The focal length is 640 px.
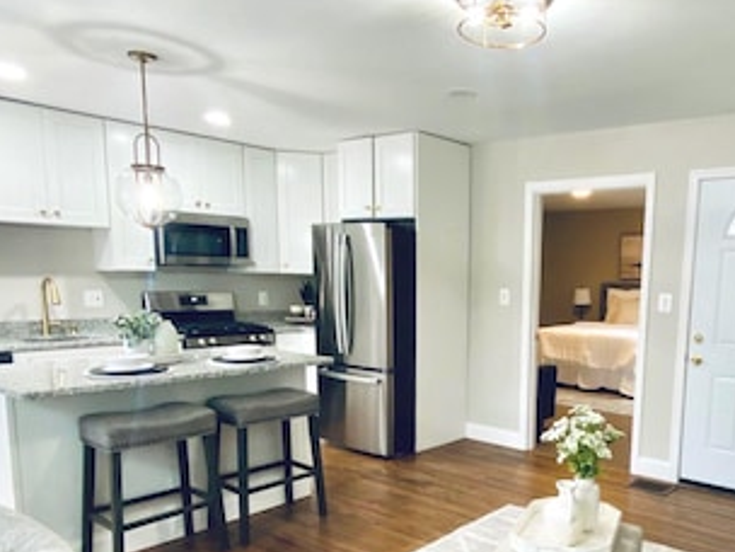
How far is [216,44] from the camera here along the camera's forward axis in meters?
3.40

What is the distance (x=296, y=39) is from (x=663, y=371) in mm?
2935

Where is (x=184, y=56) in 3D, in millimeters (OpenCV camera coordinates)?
(-813, -1021, 3636)

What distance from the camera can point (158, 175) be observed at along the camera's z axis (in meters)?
3.51

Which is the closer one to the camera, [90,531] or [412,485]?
[90,531]

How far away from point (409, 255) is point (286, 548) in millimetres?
2436

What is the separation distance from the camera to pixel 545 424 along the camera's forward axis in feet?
18.1

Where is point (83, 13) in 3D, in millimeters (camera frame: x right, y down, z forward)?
(-1075, -1017, 3152)

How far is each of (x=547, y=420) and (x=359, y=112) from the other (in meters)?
3.06

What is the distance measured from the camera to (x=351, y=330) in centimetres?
507

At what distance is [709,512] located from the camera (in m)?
3.37

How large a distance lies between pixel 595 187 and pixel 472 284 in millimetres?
1287

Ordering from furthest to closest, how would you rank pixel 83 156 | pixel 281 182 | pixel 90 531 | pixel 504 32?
pixel 281 182 > pixel 83 156 > pixel 90 531 > pixel 504 32

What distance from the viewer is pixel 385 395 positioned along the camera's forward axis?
4.85m

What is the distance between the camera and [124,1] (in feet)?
9.77

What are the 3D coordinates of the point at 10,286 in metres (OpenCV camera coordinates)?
(-2.38, 0.15, 5.25)

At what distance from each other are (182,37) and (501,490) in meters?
3.00

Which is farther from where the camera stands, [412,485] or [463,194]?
[463,194]

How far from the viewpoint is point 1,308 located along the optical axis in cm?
520

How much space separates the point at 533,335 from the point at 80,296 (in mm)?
3439

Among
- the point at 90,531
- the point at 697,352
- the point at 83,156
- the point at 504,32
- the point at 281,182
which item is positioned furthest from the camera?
the point at 281,182

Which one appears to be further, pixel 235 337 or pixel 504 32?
pixel 235 337

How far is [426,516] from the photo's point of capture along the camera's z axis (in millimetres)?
3598
